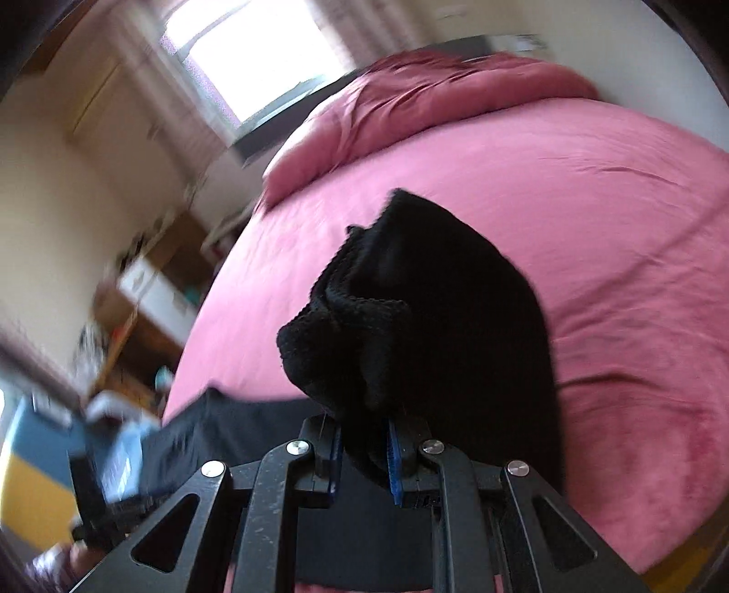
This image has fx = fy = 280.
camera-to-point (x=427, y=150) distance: 74 centimetres.
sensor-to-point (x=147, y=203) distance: 162 centimetres.
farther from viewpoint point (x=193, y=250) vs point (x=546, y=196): Point (x=193, y=250).
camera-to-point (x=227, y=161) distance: 149 centimetres.
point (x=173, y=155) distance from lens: 143 centimetres.
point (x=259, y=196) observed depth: 170 centimetres.
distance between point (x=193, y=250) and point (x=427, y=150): 191 centimetres.
